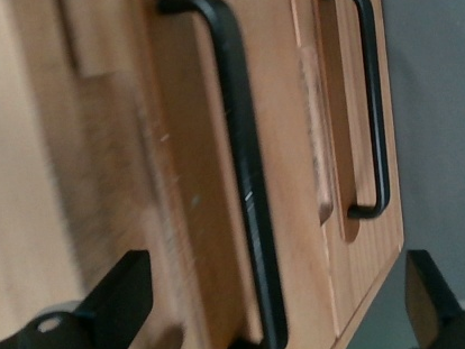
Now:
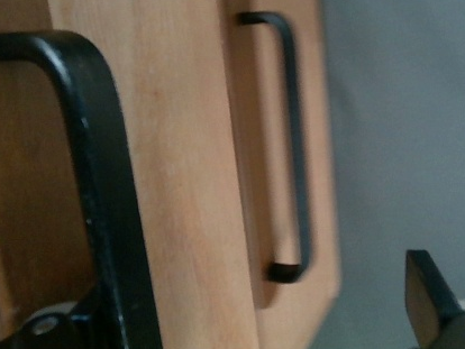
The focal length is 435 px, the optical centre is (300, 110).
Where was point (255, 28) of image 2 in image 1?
[336, 1]
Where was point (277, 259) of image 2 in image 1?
[357, 202]
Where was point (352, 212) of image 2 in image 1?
[415, 172]
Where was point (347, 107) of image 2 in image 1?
[410, 76]
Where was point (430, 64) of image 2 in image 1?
out of view
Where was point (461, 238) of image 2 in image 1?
out of view
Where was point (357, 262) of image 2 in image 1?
[421, 218]
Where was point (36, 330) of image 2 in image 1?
on the gripper
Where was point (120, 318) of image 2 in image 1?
on the gripper
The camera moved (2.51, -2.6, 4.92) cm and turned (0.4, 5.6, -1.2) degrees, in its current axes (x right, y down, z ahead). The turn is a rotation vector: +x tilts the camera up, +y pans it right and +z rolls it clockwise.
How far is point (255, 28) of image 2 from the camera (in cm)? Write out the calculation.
Same point in image 1: (336, 1)
Lens distortion: small
Corrected for the turn = (336, 1) rotated by (-0.4, -5.6, 1.2) degrees = (296, 5)
Parallax in x = 296 - 255 = 41 px
Pixels from centre = 296 - 300 = -4 px
Depth = (focal length * move right - pixels from centre * move ahead) / parallax = (435 * 2.51 - (-4) * 4.92) / 41 = (1091.85 - (-19.68)) / 41 = 1111.53 / 41 = 27.1 cm
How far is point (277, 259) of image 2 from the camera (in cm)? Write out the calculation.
Same point in image 1: (357, 202)
Lens distortion: small
Corrected for the turn = (357, 202) rotated by (-0.4, -5.6, 1.2) degrees = (312, 205)
Parallax in y = 205 - 259 = -54 px
Pixels from centre = 205 - 110 = 95 px
Depth = (focal length * move down - pixels from centre * move ahead) / parallax = (435 * (-2.6) - 95 * 4.92) / (-54) = (-1131 - 467.4) / (-54) = -1598.4 / (-54) = 29.6 cm
